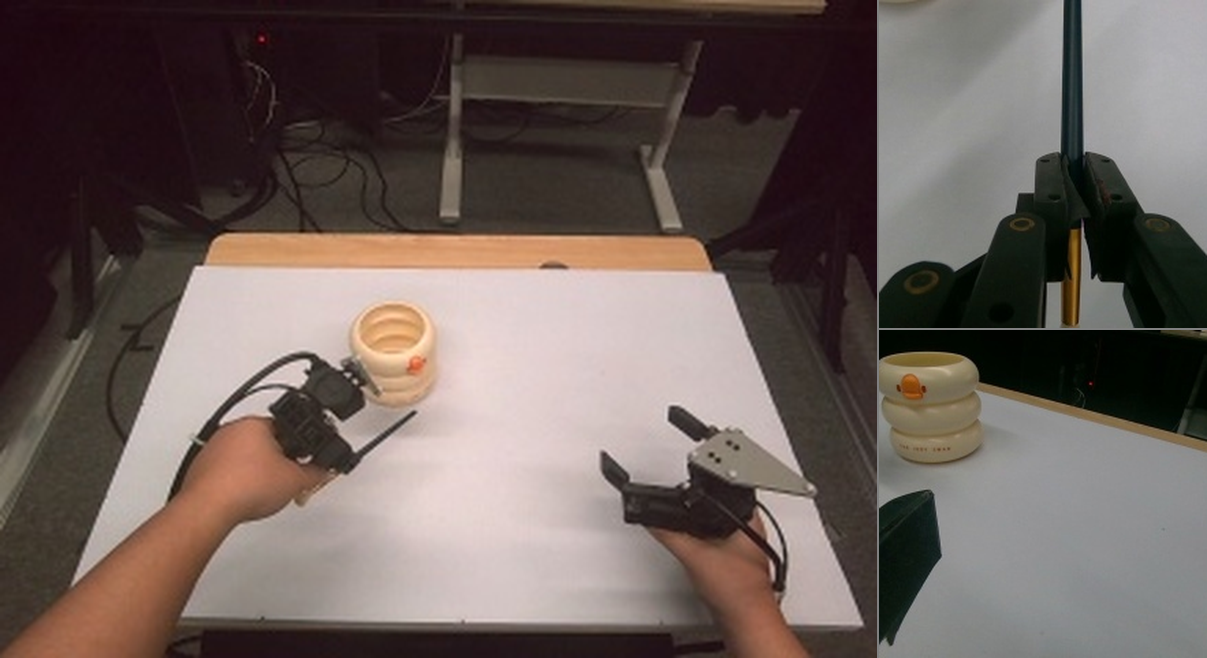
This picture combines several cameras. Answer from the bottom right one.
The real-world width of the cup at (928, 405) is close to ten centimetres.
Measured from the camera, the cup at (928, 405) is twenty-nine centimetres away.
